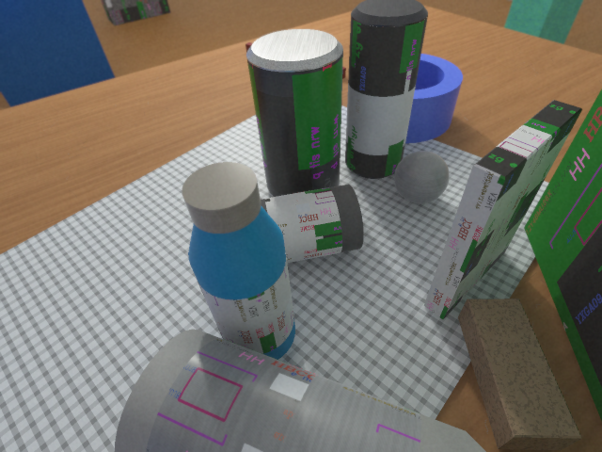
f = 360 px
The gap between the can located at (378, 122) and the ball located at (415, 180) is 0.01 meters.
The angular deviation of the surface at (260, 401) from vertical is 79 deg.
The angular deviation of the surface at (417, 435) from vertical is 58 deg.
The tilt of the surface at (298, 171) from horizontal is 90 deg.
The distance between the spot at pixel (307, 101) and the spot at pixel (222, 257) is 0.14 meters.
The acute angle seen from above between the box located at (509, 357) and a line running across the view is 88 deg.
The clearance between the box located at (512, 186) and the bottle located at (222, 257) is 0.09 meters.
